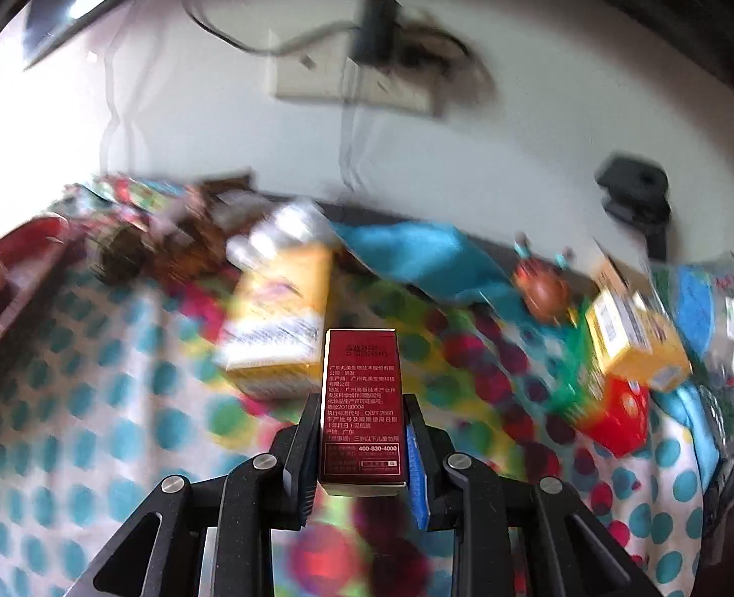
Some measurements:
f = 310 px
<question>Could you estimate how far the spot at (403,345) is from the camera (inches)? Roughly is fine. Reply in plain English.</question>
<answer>The spot at (403,345) appears at a camera distance of 8 in.</answer>
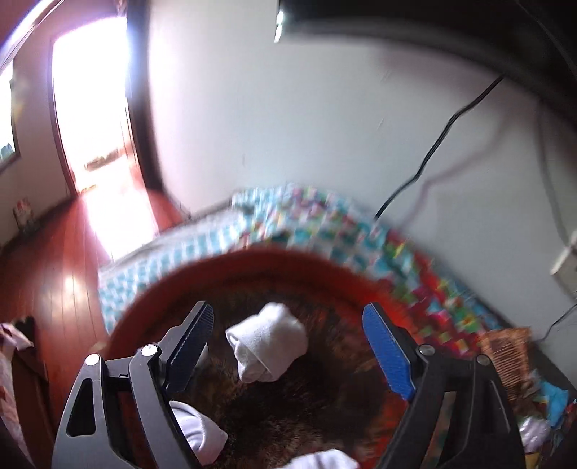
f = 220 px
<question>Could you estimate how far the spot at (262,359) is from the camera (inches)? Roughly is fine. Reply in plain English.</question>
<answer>The spot at (262,359) appears at a camera distance of 6 in.</answer>
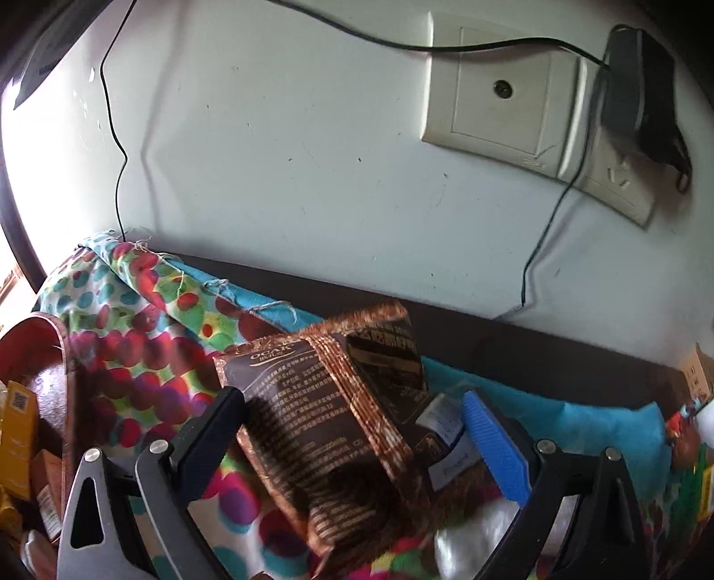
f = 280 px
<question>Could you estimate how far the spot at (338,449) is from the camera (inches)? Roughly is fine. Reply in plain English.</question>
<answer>The spot at (338,449) appears at a camera distance of 3 in.</answer>
